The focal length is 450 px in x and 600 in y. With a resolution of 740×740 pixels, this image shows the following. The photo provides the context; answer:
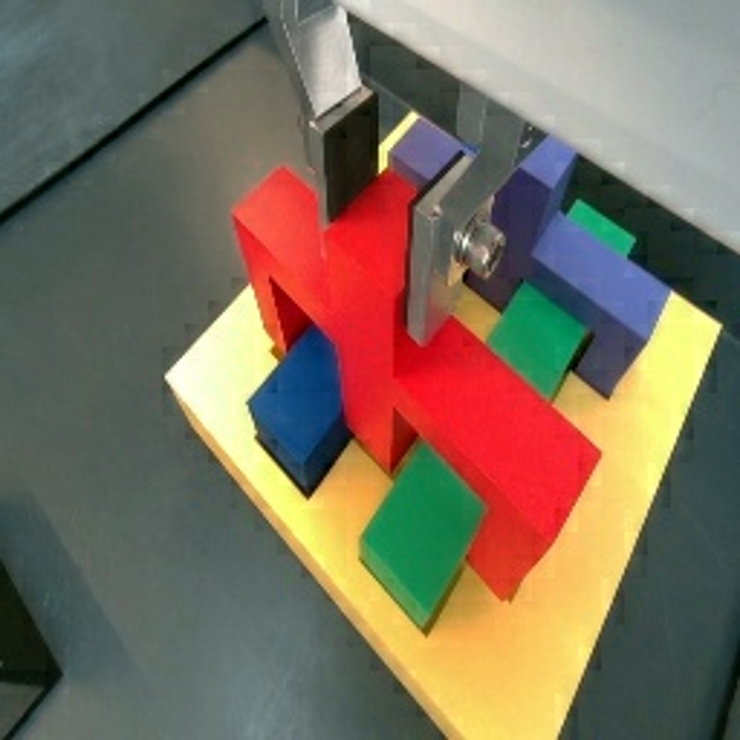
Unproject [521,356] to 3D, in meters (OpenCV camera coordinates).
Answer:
(0.080, -0.005, 0.224)

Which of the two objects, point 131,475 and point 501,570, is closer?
point 501,570

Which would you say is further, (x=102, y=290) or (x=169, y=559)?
(x=102, y=290)

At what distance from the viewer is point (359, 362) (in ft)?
0.573

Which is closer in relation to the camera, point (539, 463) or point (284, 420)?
point (539, 463)

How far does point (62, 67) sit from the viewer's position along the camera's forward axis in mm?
382

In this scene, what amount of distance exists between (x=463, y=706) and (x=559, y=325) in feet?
0.471

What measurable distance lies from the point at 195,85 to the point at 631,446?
1.425 feet

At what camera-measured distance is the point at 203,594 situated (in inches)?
10.15

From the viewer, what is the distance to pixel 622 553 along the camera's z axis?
0.703ft

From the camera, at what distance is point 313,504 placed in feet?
0.728

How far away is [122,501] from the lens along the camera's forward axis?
27.8 centimetres

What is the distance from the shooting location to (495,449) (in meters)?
0.148

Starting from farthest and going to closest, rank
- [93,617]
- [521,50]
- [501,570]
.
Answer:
[93,617]
[501,570]
[521,50]

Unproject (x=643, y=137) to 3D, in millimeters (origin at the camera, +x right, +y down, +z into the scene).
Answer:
(39, -24, 62)

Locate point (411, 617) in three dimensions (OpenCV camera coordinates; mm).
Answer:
(22, 81, 196)

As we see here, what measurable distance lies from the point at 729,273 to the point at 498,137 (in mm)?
302

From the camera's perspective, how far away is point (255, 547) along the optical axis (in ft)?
0.879

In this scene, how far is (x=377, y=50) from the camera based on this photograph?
41.9 centimetres

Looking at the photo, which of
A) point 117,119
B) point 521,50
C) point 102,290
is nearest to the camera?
point 521,50

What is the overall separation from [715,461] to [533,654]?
186mm

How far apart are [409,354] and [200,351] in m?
0.144

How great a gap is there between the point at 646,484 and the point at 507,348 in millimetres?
88
